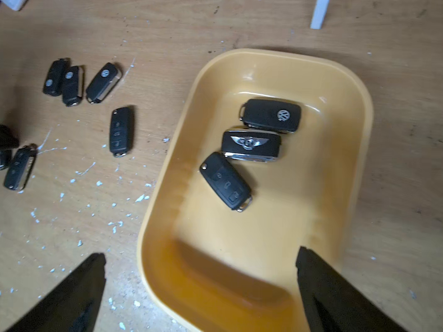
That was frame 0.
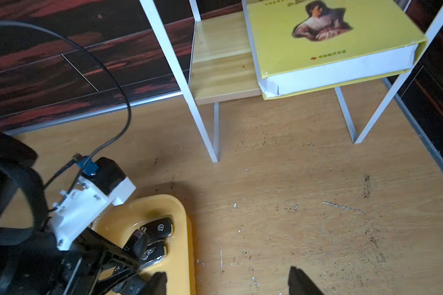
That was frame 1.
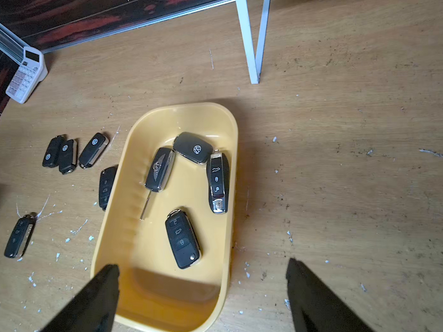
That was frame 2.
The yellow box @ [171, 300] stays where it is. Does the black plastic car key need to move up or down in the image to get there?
down
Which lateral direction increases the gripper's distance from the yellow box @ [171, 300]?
right
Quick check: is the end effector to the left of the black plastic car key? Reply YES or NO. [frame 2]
NO
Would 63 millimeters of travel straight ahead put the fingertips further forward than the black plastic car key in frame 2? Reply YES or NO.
NO
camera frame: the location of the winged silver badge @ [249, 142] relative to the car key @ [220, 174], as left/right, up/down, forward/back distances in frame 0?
right: 33 millimeters, then up: 35 millimeters, then back: 3 millimeters
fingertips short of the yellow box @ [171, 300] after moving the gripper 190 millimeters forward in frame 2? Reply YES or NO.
NO
